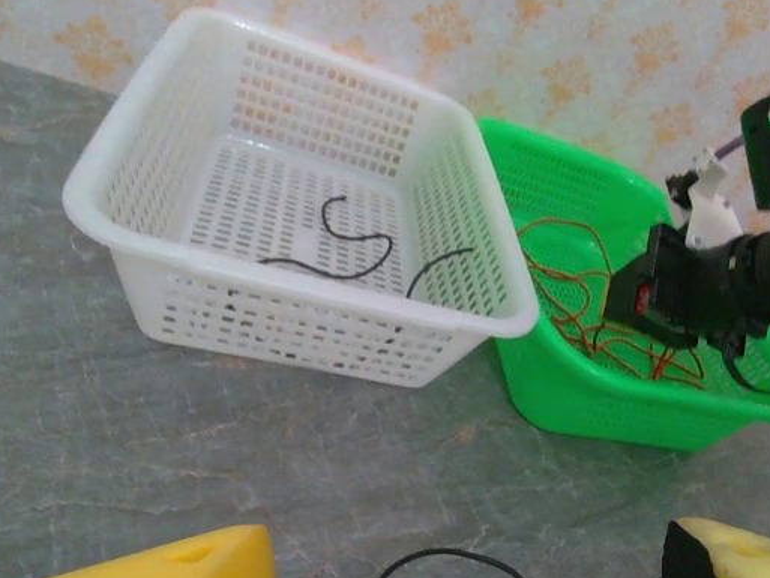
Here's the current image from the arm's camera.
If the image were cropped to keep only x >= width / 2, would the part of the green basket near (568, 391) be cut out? no
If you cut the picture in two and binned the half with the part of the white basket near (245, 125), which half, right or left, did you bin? left
